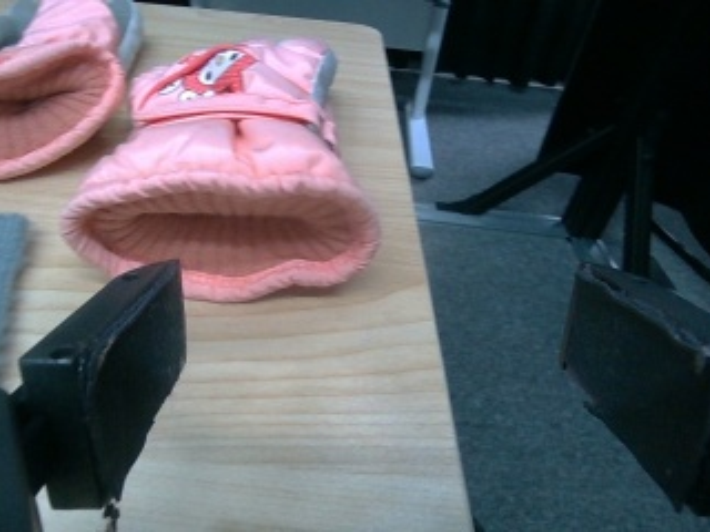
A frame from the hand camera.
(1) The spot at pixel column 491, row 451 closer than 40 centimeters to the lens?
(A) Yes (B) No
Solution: B
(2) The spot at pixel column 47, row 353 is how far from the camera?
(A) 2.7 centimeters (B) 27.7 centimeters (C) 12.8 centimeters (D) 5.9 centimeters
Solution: D
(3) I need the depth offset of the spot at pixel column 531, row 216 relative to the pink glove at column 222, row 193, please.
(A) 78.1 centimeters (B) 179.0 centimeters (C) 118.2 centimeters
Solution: C
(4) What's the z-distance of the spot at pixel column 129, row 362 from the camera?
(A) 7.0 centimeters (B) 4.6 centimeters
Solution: A
